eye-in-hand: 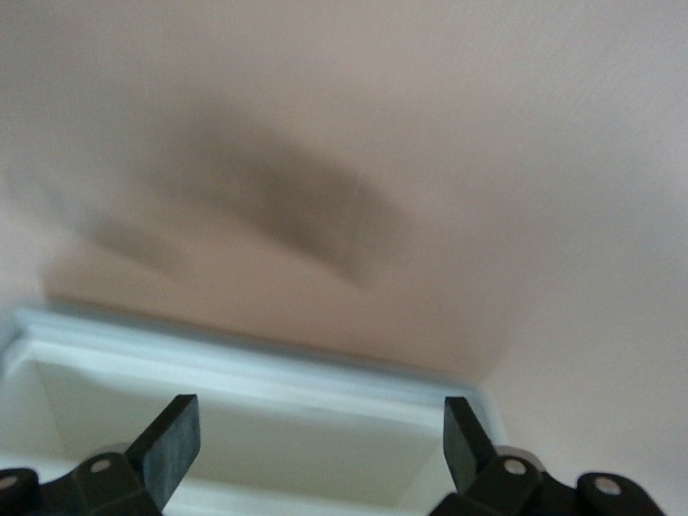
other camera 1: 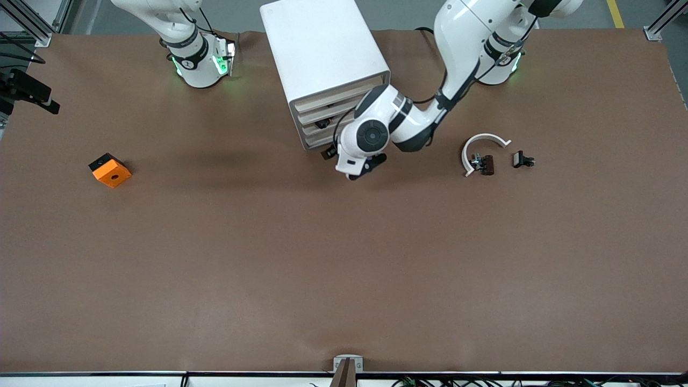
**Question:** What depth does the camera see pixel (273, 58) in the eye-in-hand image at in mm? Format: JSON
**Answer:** {"result_mm": 158}

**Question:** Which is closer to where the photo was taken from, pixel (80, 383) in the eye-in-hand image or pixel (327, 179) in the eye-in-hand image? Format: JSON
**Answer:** {"result": "pixel (327, 179) in the eye-in-hand image"}

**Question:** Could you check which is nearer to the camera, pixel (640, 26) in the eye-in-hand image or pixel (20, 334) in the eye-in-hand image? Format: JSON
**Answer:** {"result": "pixel (640, 26) in the eye-in-hand image"}

